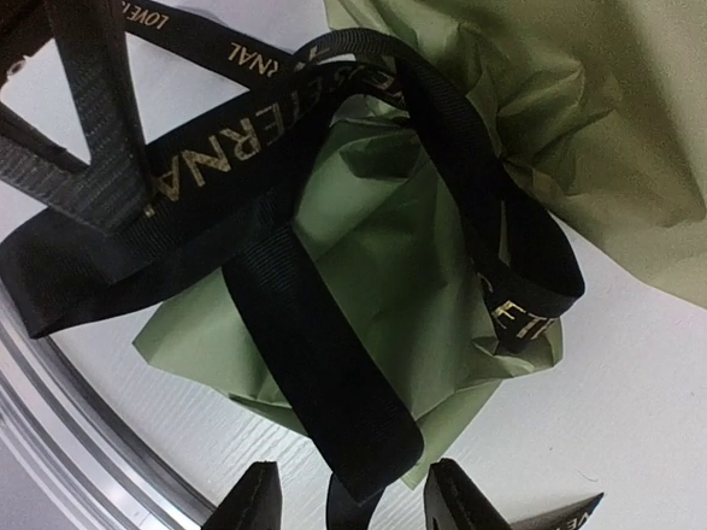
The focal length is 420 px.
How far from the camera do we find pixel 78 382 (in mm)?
201

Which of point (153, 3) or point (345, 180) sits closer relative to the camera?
point (345, 180)

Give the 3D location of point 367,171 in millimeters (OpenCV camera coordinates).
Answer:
(4, -27, 117)

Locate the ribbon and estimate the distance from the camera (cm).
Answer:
(336, 392), 10.4 cm

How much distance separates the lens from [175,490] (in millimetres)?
194

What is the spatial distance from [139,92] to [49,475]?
0.244m

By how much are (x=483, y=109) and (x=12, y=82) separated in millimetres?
306

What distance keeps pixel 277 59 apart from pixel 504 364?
6.56 inches

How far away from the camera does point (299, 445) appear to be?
19.0cm

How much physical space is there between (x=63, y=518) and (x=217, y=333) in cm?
23.2

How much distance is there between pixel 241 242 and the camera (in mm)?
105

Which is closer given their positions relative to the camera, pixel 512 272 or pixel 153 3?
pixel 512 272

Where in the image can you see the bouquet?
[384, 259]

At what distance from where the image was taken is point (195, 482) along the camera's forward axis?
198 mm

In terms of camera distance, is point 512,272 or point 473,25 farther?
point 473,25

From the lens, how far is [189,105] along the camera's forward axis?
0.190 metres

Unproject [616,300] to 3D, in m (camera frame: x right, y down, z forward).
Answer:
(0.126, 0.017, 0.171)

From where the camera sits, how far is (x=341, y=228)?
0.121m

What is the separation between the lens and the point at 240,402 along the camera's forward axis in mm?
133
